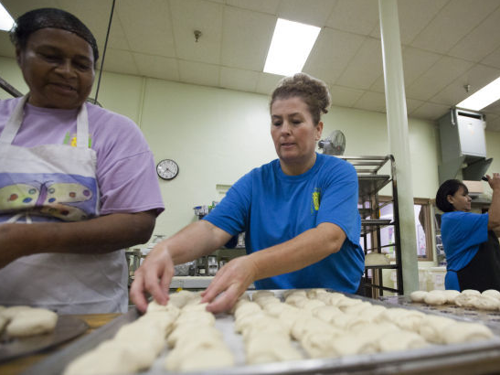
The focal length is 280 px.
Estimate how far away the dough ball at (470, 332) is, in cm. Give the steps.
Edge pixels: (440, 336), (489, 328)
True size ≈ 8.6 cm
Size in the image = √((489 − 440)² + (336 − 328)²) = 50 px
Depth = focal length × true size ÷ size in the image = 280 × 8.6 ÷ 50 = 48.2 cm
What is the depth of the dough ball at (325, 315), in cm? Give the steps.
Edge pixels: (314, 310), (340, 318)
True size ≈ 6.8 cm
Size in the image = √((340 − 314)² + (318 − 310)²) = 27 px
Depth = focal length × true size ÷ size in the image = 280 × 6.8 ÷ 27 = 70.5 cm
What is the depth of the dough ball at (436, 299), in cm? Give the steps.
Edge pixels: (423, 298), (446, 298)
True size ≈ 8.2 cm
Size in the image = 446 − 423 = 23 px
Depth = focal length × true size ÷ size in the image = 280 × 8.2 ÷ 23 = 99.8 cm
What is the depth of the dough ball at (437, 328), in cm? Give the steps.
Edge pixels: (418, 329), (445, 340)
True size ≈ 5.9 cm
Size in the image = √((445 − 418)² + (340 − 329)²) = 29 px
Depth = focal length × true size ÷ size in the image = 280 × 5.9 ÷ 29 = 57.0 cm
